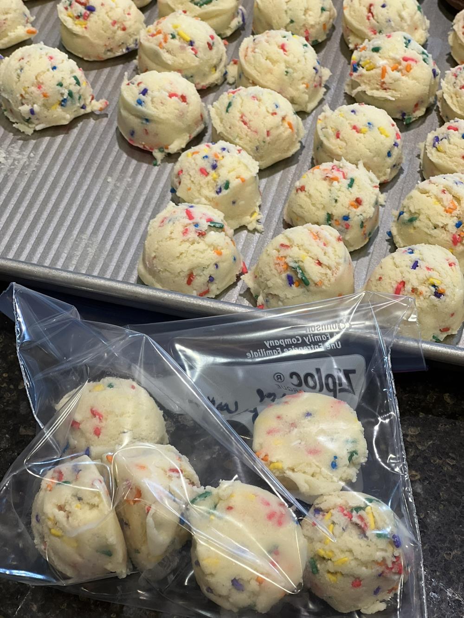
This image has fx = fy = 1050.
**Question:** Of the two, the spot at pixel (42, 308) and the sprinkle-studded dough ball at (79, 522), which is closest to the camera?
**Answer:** The sprinkle-studded dough ball at (79, 522) is closer to the camera.

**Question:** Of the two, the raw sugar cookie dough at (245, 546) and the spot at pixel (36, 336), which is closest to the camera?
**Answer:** The raw sugar cookie dough at (245, 546) is closer to the camera.

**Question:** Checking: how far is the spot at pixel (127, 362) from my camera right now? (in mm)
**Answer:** Looks like 410 mm.

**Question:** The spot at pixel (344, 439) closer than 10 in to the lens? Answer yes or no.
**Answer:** no

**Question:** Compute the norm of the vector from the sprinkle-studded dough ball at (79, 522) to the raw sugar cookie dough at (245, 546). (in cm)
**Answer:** I'd say 5.7 cm.

